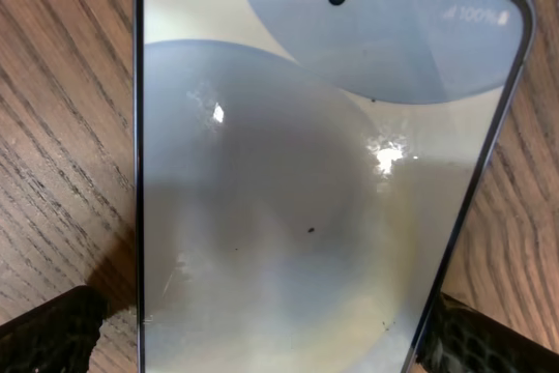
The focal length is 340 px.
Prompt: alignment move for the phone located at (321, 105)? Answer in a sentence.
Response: The sideways and vertical offset from the gripper's axis to the phone is 15 mm to the right and 55 mm up.

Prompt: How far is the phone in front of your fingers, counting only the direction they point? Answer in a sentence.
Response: The axial distance from the jaws to the phone is 7 mm.

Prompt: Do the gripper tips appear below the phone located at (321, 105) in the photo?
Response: Yes.

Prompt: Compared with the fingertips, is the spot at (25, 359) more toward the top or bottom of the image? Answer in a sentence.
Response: The spot at (25, 359) is closer to the bottom edge than the fingertips.

